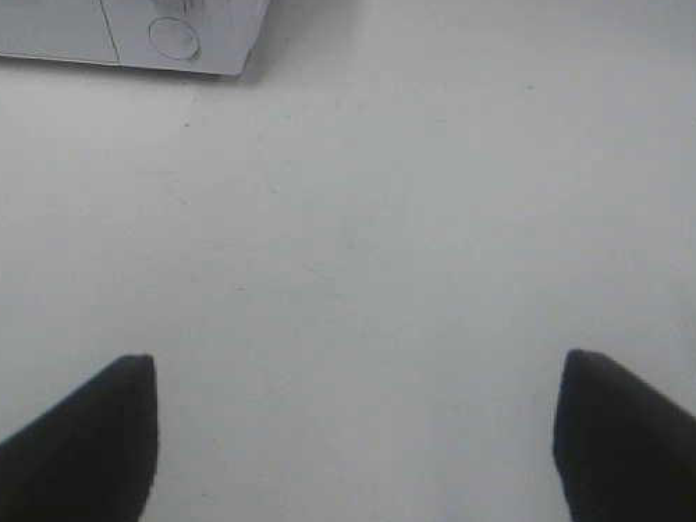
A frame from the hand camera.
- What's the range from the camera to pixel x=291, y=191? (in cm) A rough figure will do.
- approximately 47 centimetres
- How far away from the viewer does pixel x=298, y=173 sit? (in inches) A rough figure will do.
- approximately 19 inches
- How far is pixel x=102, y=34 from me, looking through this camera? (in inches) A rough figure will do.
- approximately 20 inches
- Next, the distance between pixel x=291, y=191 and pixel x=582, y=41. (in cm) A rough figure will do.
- approximately 30 centimetres
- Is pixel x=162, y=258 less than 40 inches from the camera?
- yes
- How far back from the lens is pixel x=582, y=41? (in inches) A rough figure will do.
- approximately 23 inches
